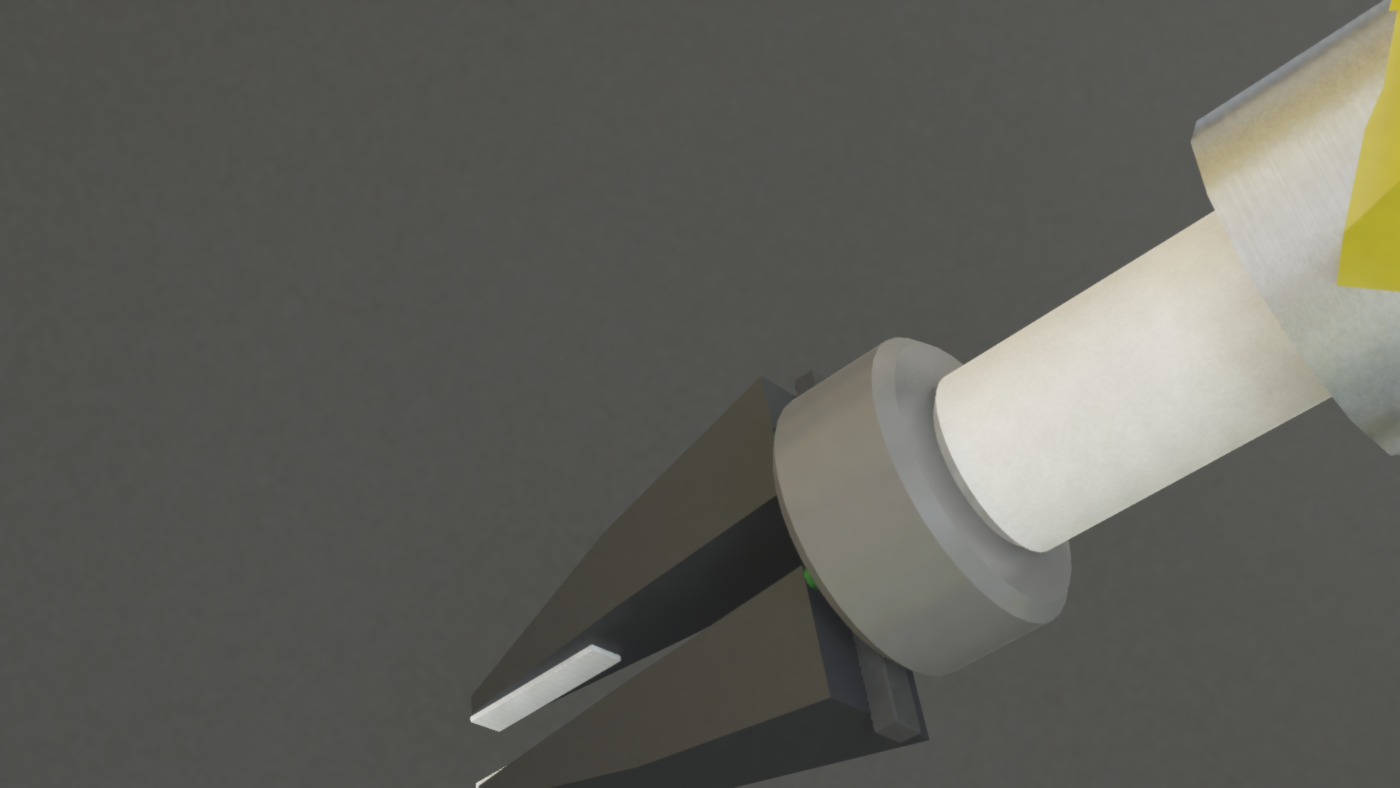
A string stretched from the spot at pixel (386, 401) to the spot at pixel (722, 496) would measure 26.9 cm.
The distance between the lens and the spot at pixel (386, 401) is 63.7 cm.
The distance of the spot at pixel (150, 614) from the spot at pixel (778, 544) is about 28.5 cm.
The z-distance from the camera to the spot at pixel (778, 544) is 39.8 cm.
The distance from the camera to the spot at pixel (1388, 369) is 30.2 cm.
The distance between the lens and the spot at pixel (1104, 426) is 33.6 cm.
